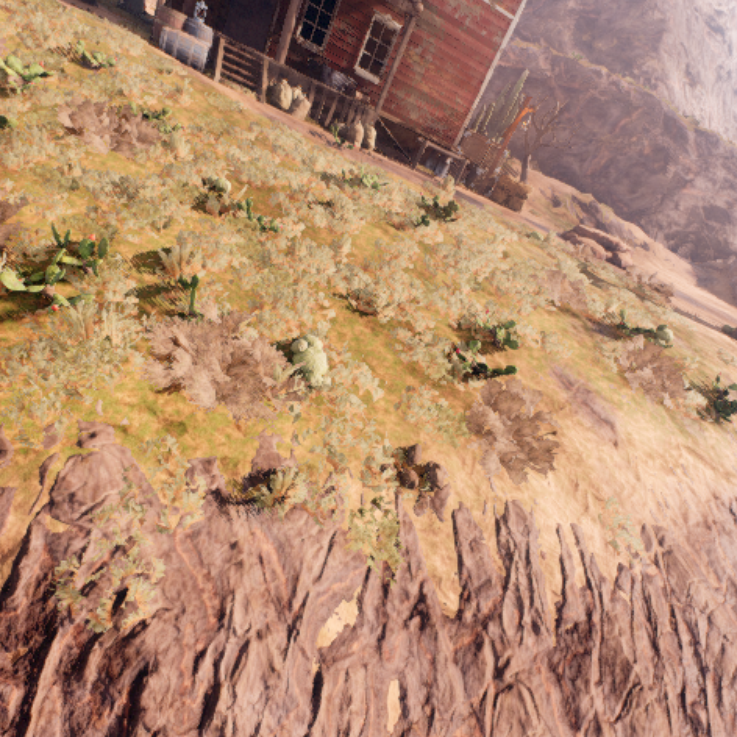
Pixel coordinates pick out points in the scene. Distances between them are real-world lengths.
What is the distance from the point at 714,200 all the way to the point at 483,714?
34.7 m

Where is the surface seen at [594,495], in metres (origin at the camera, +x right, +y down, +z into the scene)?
(2.80, 1.60, 6.31)

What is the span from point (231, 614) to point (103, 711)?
3.36 feet

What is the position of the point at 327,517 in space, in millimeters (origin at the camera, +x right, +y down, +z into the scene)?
(-391, 1382, 4537)

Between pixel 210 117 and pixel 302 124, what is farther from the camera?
pixel 302 124

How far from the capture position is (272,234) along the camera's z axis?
745 cm

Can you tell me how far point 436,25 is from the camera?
1626cm

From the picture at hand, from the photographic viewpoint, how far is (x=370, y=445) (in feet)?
16.9

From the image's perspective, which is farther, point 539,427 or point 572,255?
point 572,255

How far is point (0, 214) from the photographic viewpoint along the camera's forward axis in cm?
509

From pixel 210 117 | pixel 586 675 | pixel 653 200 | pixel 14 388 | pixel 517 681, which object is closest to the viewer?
pixel 14 388

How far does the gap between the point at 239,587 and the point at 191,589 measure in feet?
1.25

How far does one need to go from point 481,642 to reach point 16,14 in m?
11.9

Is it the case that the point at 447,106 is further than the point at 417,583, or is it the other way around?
the point at 447,106

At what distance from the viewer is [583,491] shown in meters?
6.29

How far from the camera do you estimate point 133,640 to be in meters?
3.48

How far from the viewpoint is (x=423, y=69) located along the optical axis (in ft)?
55.2

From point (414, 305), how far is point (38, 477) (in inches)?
210

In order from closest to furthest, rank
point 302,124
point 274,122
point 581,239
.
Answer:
1. point 274,122
2. point 302,124
3. point 581,239

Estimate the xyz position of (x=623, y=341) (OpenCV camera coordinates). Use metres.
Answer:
(4.62, -0.48, 9.37)

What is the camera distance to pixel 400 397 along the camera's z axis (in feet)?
19.5

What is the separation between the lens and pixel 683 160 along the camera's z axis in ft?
97.6

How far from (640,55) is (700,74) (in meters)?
7.75
